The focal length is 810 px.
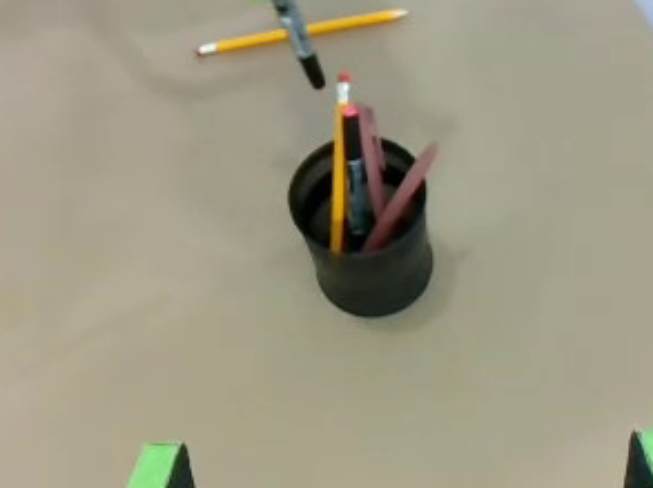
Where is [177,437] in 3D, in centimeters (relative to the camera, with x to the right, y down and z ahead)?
(-10.1, 13.0, 52.9)

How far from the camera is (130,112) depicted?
0.660 m

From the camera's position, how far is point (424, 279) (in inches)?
21.09

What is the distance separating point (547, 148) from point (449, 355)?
0.582ft

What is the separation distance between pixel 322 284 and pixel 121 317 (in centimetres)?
15.3

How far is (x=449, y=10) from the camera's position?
658 mm

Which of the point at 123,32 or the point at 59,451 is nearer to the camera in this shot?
the point at 59,451

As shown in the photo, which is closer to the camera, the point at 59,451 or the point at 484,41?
the point at 59,451

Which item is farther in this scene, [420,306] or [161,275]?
[161,275]

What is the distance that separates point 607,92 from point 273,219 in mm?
277

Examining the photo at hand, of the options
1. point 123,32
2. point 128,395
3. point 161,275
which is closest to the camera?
point 128,395

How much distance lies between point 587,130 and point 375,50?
185 mm

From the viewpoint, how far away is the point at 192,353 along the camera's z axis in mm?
554

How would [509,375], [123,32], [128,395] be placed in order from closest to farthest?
[509,375], [128,395], [123,32]

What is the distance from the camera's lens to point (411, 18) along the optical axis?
66.0 centimetres

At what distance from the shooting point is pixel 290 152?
24.28 inches

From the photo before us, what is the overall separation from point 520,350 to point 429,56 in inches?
10.10

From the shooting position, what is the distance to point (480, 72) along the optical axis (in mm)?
624

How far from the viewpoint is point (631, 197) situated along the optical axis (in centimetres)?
55.6

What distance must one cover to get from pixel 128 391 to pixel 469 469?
0.781 feet

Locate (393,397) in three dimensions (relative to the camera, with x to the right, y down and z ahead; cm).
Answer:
(4.3, 10.0, 51.9)

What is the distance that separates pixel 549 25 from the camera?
2.087 ft

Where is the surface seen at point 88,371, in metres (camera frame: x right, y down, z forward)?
(-0.171, 0.091, 0.559)
